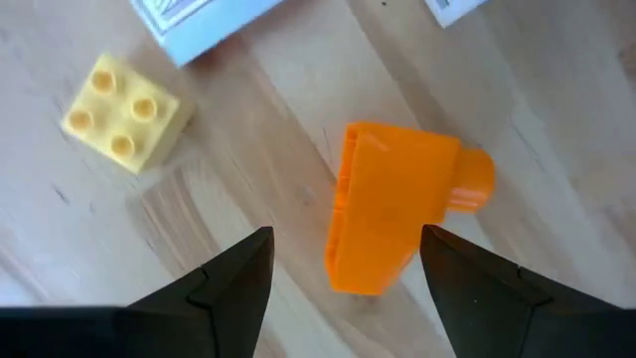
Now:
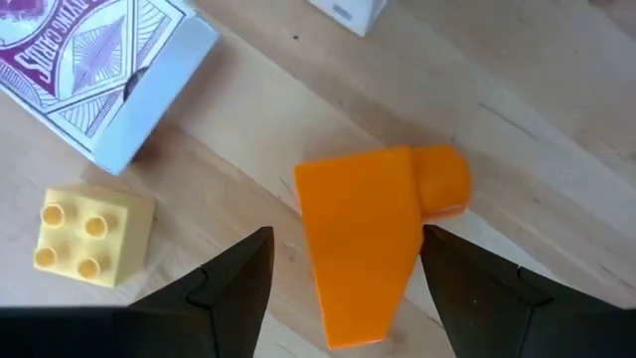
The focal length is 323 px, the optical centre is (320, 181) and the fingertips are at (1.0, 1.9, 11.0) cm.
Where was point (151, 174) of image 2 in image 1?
[204, 79]
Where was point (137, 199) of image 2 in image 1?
[183, 97]
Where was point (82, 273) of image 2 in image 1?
[114, 149]
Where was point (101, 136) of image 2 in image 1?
[177, 23]
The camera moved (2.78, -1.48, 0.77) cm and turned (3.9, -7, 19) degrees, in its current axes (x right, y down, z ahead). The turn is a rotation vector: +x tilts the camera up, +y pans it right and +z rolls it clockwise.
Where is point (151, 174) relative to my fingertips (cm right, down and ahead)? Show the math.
Same point in image 1: (204, 79)
Lens distortion: small
With the camera's turn undone = (204, 79) rotated by (-3.9, 7, -19) degrees = (226, 140)
Shift in x = 226 − 151 = 75 px
Pixels from centre = 226 − 320 = -94 px
Depth = (focal length × move right − pixels from centre × move ahead) ÷ shift = (323 × 2.78 − (-94) × 0.77) ÷ 75 = (897.94 − (-72.38)) ÷ 75 = 970.32 ÷ 75 = 12.9 cm
Right of the camera = (x − centre x) × depth ÷ focal length = (151 − 320) × 12.9 ÷ 323 = -6.7 cm
Down from the camera = (y − centre y) × depth ÷ focal length = (174 − 181) × 12.9 ÷ 323 = -0.3 cm
Offset = (right, down, depth) − fingertips = (-6.7, -0.3, 12.9) − (1.0, 1.9, 11.0) = (-7.7, -2.2, 1.9) cm
Between the fingers? no
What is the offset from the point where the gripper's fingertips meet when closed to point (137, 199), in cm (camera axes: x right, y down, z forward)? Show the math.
Same point in image 1: (183, 97)
Lens distortion: small
With the camera's turn undone = (183, 97) rotated by (-3.9, 7, -19) degrees = (213, 163)
Shift in x = 213 − 137 = 76 px
Pixels from centre = 213 − 320 = -107 px
Depth = (focal length × move right − pixels from centre × move ahead) ÷ shift = (323 × 2.78 − (-107) × 0.77) ÷ 76 = (897.94 − (-82.39)) ÷ 76 = 980.33 ÷ 76 = 12.9 cm
Right of the camera = (x − centre x) × depth ÷ focal length = (137 − 320) × 12.9 ÷ 323 = -7.3 cm
Down from the camera = (y − centre y) × depth ÷ focal length = (199 − 181) × 12.9 ÷ 323 = 0.7 cm
Offset = (right, down, depth) − fingertips = (-7.3, 0.7, 12.9) − (1.0, 1.9, 11.0) = (-8.3, -1.2, 1.9) cm
Between the fingers? no
